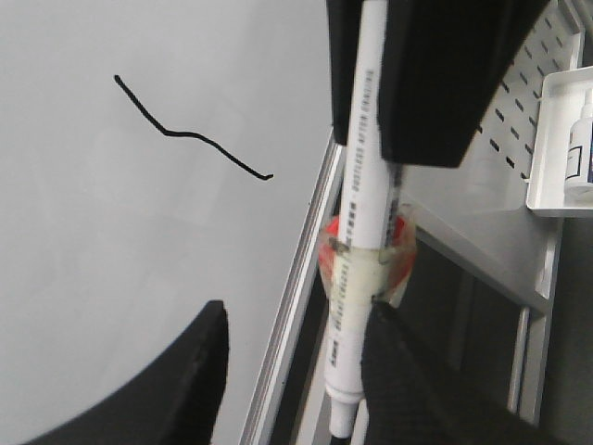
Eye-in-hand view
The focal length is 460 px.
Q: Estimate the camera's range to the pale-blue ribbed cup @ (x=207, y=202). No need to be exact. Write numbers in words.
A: Not in view.
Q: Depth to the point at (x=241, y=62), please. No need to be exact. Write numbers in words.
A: Eleven inches.
